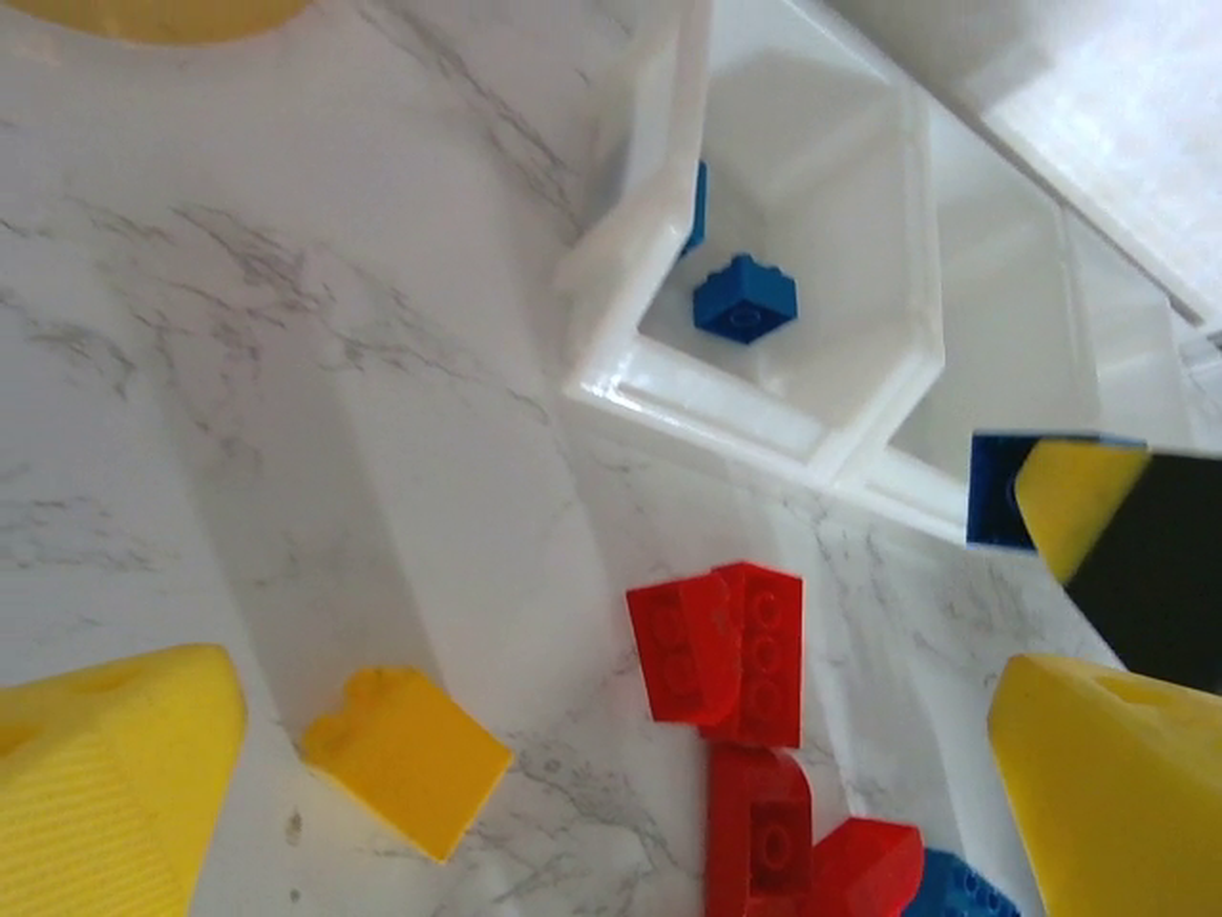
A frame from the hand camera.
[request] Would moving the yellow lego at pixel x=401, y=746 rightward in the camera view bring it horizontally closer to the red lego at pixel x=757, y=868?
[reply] yes
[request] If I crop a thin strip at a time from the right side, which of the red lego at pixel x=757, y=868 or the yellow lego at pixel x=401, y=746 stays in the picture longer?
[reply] the yellow lego
